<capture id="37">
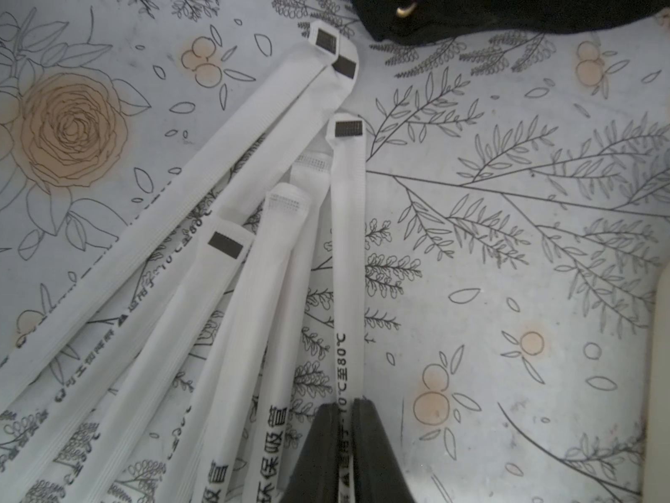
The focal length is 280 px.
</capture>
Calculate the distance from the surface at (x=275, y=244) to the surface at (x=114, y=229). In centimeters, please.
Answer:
5.7 centimeters.
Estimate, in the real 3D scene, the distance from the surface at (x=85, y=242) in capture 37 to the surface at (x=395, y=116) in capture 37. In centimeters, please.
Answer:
11.4 centimeters.
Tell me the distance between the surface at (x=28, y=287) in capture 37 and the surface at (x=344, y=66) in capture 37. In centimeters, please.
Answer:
12.8 centimeters.
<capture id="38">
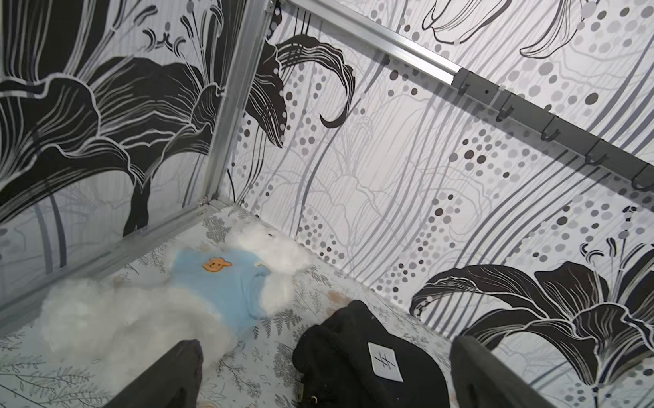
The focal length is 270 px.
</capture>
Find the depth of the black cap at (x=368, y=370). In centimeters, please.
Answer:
33.6 centimeters.
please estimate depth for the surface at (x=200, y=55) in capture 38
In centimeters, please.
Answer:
42.7 centimeters.
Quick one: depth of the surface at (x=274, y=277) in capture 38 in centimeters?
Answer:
32.6 centimeters.
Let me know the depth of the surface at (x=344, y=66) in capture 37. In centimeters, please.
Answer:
9.9 centimeters.
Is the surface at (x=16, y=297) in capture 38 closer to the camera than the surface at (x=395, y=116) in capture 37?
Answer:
Nope.
